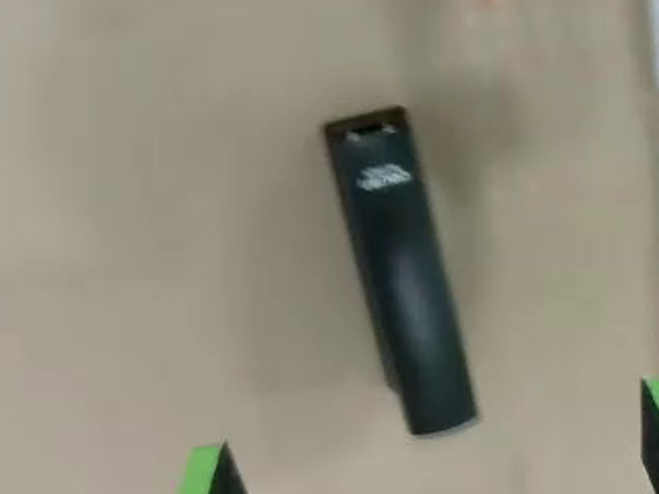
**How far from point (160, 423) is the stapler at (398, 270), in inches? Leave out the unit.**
5.5

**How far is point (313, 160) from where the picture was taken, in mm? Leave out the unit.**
281

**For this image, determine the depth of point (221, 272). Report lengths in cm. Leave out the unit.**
29.5

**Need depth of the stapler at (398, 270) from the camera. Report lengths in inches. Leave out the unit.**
9.9

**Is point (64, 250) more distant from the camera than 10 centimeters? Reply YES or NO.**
YES

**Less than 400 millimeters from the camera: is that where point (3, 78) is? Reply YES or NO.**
YES

